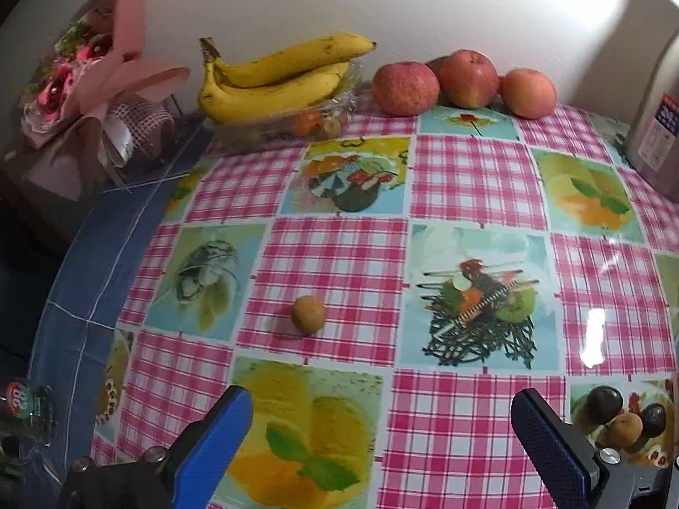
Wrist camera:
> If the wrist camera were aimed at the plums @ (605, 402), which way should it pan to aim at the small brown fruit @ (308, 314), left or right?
left
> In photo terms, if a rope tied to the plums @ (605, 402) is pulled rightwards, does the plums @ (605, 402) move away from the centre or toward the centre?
away from the centre
